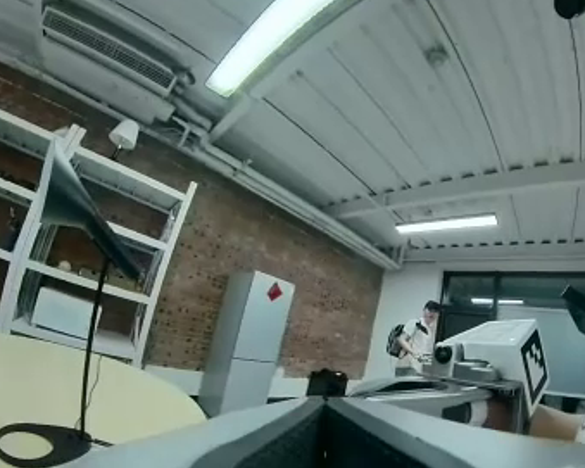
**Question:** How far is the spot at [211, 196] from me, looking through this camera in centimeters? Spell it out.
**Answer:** Two hundred seventy-five centimetres.

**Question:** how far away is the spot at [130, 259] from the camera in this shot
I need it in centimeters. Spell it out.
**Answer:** Forty-nine centimetres.

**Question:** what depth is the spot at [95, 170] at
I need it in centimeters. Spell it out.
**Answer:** One hundred eighty-one centimetres.

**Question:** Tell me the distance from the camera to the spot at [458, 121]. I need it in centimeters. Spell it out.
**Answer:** One hundred seventy centimetres.

